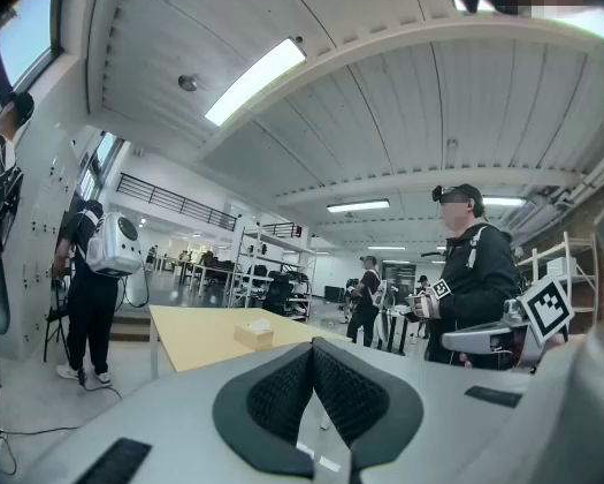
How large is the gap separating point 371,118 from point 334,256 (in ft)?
15.63

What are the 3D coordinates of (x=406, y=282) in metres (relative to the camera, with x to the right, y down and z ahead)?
(3.877, 1.467, 5.702)

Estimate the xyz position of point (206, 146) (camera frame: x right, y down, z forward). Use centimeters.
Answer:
(-138.1, -139.5, 223.3)

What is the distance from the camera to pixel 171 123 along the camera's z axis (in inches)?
75.83

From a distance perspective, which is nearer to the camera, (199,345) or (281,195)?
(199,345)

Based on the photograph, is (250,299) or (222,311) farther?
(250,299)

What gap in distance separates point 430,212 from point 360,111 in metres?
2.85

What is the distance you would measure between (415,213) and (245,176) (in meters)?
3.70

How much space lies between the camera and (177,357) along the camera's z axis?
1.586 feet

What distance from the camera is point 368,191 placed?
277.6cm

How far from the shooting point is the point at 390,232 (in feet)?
15.88

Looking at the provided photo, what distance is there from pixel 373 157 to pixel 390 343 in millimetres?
2914

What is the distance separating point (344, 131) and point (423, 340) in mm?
4451

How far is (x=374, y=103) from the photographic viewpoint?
4.715 ft

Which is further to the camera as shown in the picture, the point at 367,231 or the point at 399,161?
the point at 367,231

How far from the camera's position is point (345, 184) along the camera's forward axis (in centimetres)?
293.6

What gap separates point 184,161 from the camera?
2408mm

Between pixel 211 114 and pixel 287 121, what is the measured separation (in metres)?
0.86

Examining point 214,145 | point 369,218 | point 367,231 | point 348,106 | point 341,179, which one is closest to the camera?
point 348,106

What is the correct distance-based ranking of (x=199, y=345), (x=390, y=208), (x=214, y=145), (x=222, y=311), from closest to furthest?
1. (x=199, y=345)
2. (x=222, y=311)
3. (x=214, y=145)
4. (x=390, y=208)

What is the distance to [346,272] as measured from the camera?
574.3 centimetres

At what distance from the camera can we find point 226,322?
1.04m

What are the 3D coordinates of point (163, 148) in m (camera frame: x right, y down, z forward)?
(-2.090, -1.461, 2.130)
